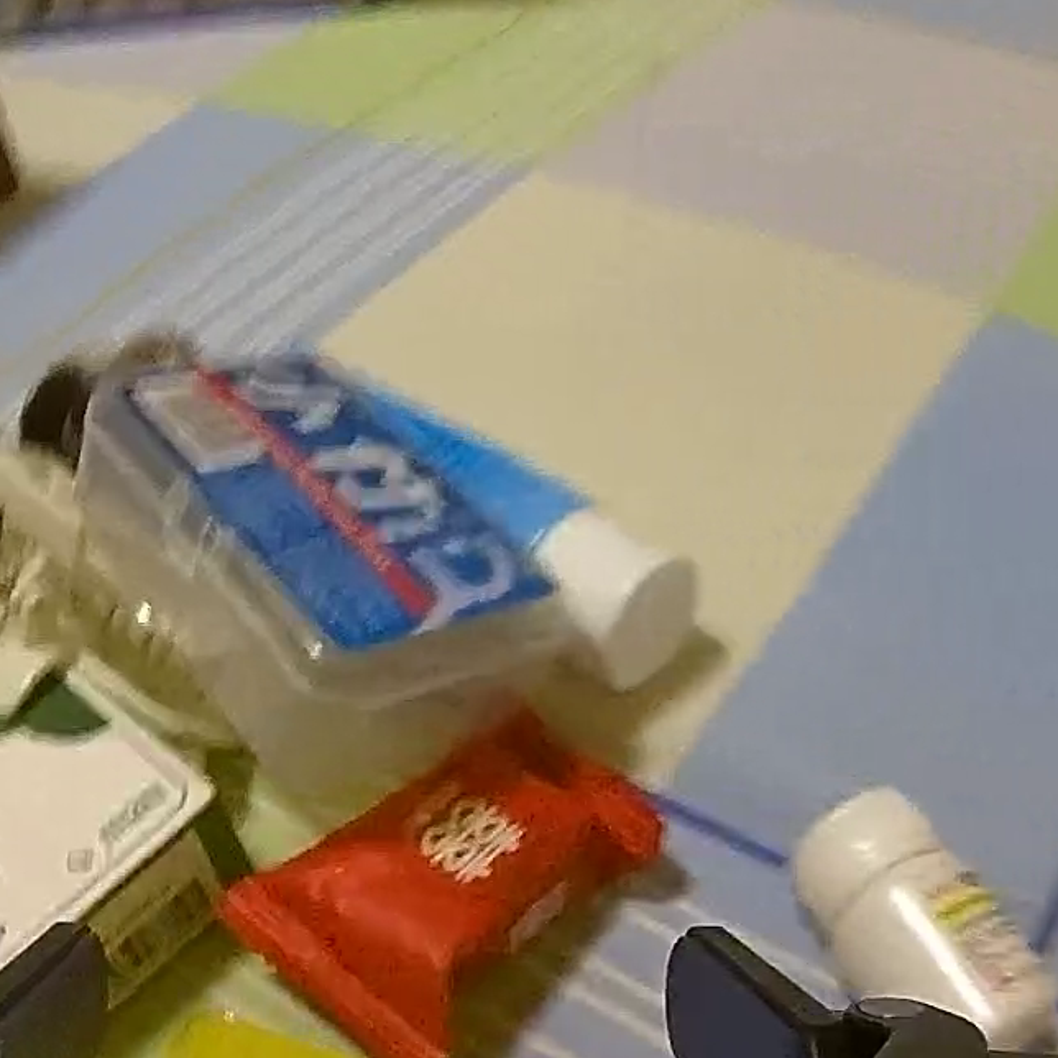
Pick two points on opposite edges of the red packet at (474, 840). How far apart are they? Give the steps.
Real size ≈ 6.2 cm
Opposite edges: (311, 1000), (568, 749)
Size in pixels = sqrt((568 - 311)^2 + (1000 - 749)^2) = 359 px
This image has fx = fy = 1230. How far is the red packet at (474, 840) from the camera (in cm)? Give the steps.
Distance = focal length * real size / size in pixels = 1230 * 6.2 / 359 = 21.2 cm
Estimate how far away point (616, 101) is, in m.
0.381
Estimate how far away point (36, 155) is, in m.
0.425
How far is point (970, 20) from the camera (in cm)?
39.8
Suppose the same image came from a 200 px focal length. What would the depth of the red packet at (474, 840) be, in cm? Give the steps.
Distance = focal length * real size / size in pixels = 200 * 6.2 / 359 = 3.5 cm
